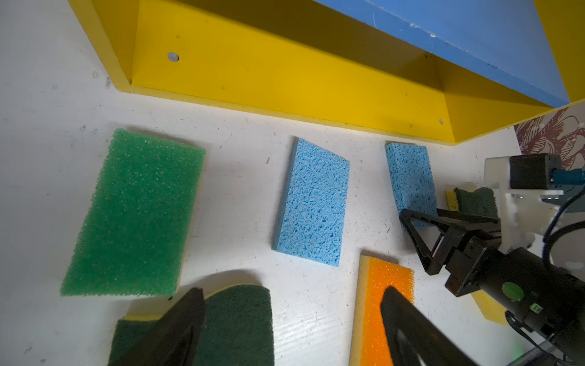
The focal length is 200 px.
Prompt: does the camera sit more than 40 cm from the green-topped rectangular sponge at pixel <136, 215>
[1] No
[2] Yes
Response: [1] No

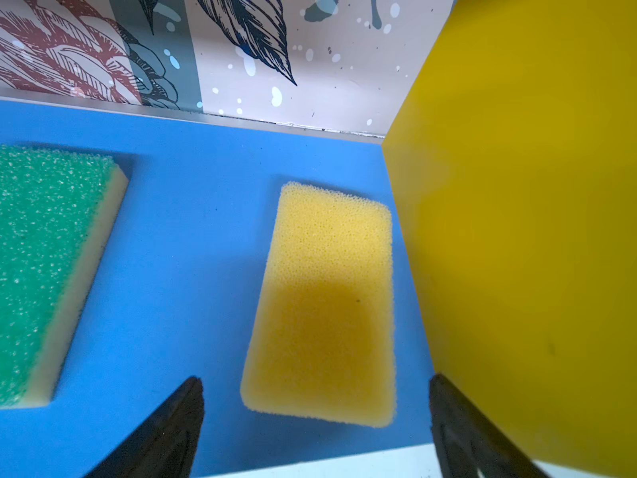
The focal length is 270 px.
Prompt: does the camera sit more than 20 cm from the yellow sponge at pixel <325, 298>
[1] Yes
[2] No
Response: [2] No

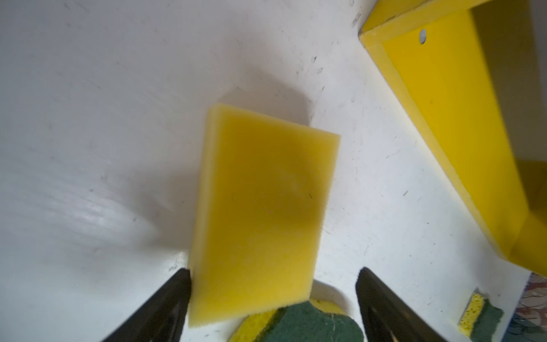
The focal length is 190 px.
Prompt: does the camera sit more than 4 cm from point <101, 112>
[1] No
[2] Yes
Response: [2] Yes

